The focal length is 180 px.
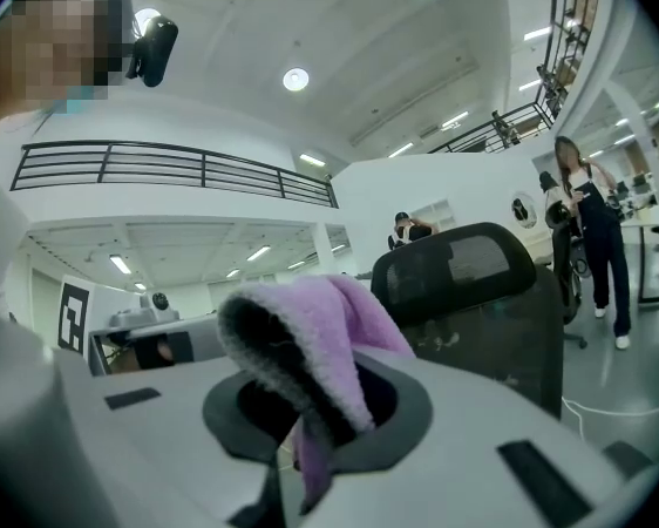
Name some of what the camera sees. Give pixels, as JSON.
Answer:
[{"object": "cloth", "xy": [311, 350]}]

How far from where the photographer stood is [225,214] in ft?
7.109

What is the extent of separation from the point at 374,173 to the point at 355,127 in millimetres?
3365

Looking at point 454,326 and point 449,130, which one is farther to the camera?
point 449,130

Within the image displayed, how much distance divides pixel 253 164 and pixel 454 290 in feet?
11.751

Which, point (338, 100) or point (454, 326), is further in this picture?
point (338, 100)

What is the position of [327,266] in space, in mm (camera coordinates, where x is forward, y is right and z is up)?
(3438, -36, -58)

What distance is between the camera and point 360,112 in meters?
4.565

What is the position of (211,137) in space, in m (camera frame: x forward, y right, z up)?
(2.350, -2.070, 2.201)

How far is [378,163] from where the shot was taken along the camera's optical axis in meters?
3.305

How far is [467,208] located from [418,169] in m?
1.111

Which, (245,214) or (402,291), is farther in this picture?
(245,214)

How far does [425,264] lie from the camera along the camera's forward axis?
0.319 metres

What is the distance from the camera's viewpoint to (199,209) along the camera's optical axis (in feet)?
6.260

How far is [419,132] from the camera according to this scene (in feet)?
17.956

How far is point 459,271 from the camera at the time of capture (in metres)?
0.292

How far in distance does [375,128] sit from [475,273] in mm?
7007

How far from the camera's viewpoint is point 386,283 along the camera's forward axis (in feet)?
1.120
